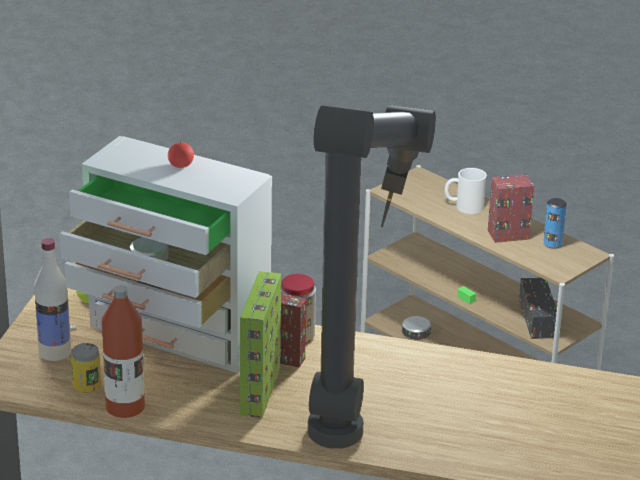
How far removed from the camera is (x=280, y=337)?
13.806 feet

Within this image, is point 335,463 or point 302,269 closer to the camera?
point 335,463

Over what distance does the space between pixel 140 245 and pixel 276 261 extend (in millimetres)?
2147

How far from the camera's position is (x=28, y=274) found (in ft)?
20.057

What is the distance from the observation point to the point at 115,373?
399.0 cm

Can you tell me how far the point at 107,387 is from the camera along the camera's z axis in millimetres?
4027

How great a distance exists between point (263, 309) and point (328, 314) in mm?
199

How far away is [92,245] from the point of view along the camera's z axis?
4.044 meters

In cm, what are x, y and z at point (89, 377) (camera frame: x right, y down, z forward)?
(-52.0, 31.0, 410.1)

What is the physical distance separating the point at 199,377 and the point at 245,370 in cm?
22.3

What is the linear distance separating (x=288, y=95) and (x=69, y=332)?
324.2cm

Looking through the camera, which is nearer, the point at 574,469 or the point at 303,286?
the point at 574,469

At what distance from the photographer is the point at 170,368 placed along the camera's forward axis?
13.843 feet

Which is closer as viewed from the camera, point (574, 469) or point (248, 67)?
point (574, 469)

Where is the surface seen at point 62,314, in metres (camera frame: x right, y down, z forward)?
(-0.592, 0.171, 4.185)

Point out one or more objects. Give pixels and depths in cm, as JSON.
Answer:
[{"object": "box", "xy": [260, 344], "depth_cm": 395.9}]

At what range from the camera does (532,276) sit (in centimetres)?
617.1

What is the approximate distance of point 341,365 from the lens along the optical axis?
3.882 metres
